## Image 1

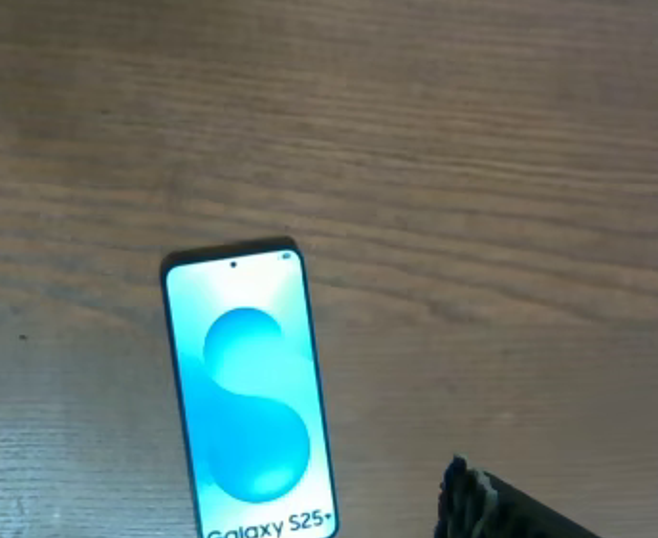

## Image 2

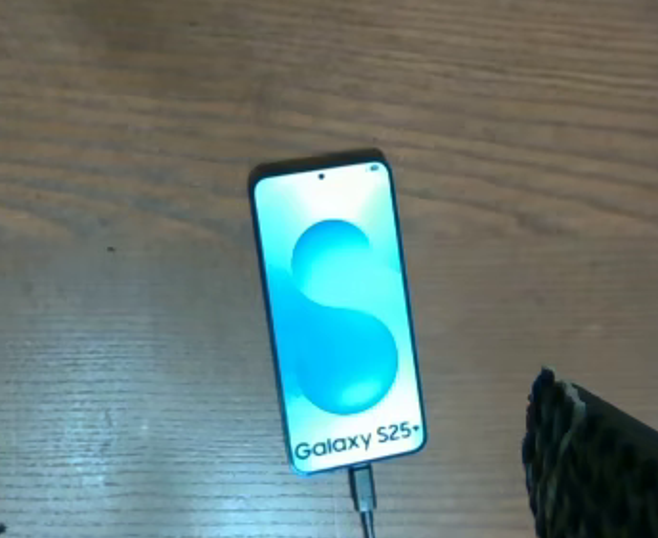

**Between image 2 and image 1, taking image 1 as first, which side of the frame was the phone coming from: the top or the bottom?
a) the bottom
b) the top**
a) the bottom

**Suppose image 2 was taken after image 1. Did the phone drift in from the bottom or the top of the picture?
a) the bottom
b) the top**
a) the bottom

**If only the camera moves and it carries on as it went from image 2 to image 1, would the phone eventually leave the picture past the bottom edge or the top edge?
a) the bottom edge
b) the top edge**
a) the bottom edge

